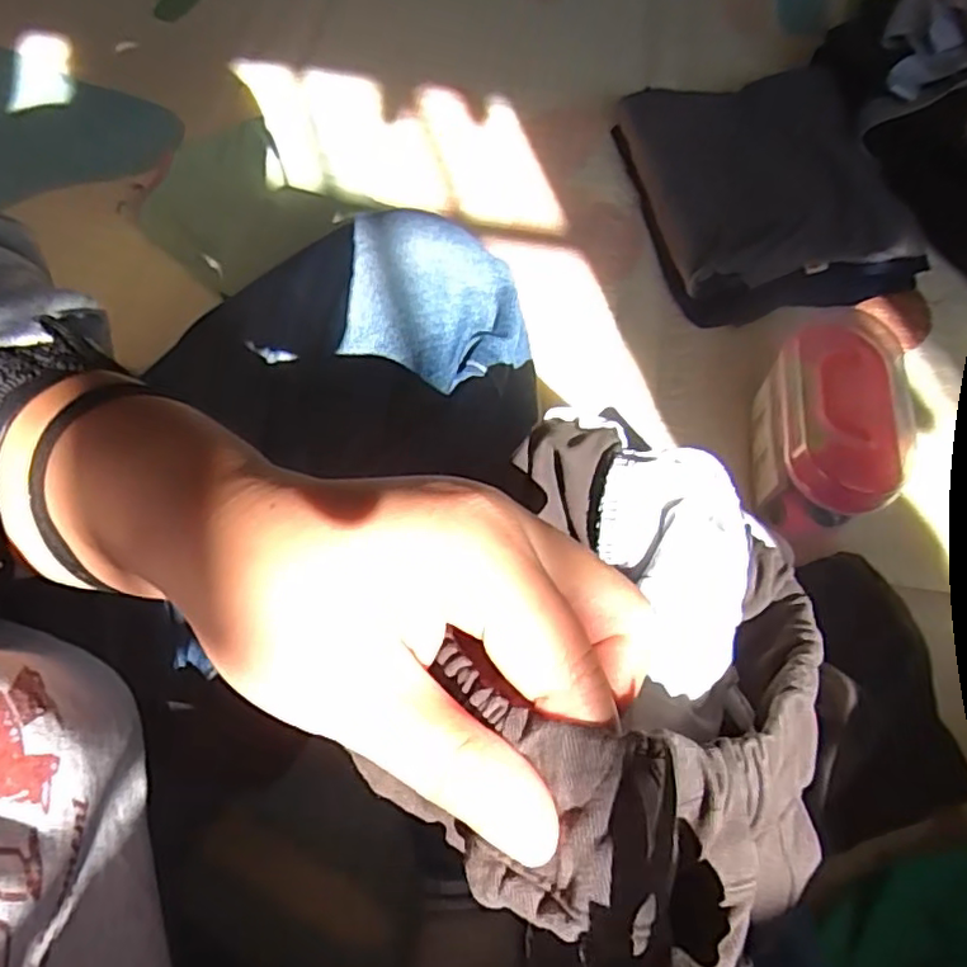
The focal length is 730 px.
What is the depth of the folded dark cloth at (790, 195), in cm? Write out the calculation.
Edge pixels: (758, 79), (842, 307)
Real size ≈ 21.6 cm
Size in the image = √((842 - 758)² + (307 - 79)²) = 243 px
Distance = focal length · real size / size in the image = 730 · 21.6 / 243 = 64.9 cm
